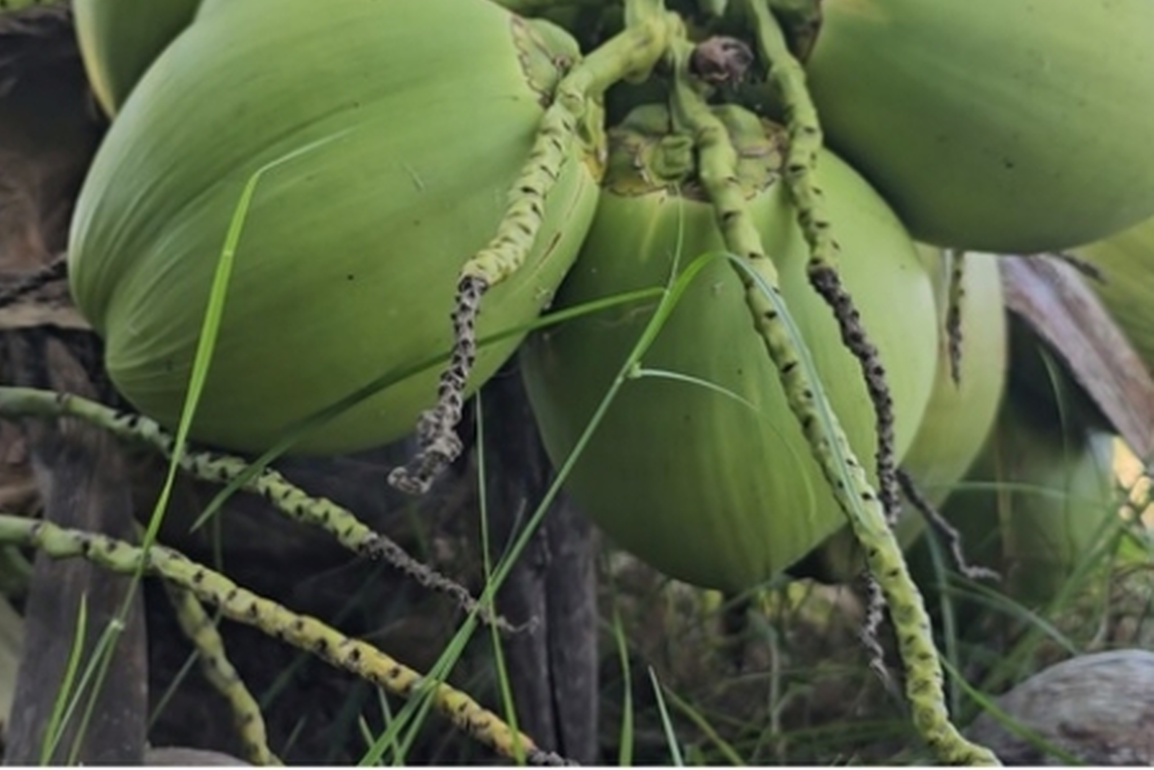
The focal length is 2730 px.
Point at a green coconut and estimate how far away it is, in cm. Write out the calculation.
Pixel: (326, 204)
Edges: (121, 388), (526, 24)
Apparent span = √((526 − 121)² + (388 − 24)²) = 545 px
Actual span ≈ 21.2 cm
Distance = focal length × actual span / apparent span = 2730 × 21.2 / 545 = 106.2 cm
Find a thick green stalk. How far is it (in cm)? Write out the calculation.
Pixel: (824, 435)
Edges: (685, 55), (962, 763)
Apparent span = √((962 − 685)² + (763 − 55)²) = 760 px
Actual span ≈ 25.9 cm
Distance = focal length × actual span / apparent span = 2730 × 25.9 / 760 = 93.0 cm
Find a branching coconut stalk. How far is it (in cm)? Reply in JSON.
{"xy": [201, 465], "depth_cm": 106.5}
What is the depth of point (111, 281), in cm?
109.8
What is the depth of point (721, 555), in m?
1.129
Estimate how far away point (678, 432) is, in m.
1.092
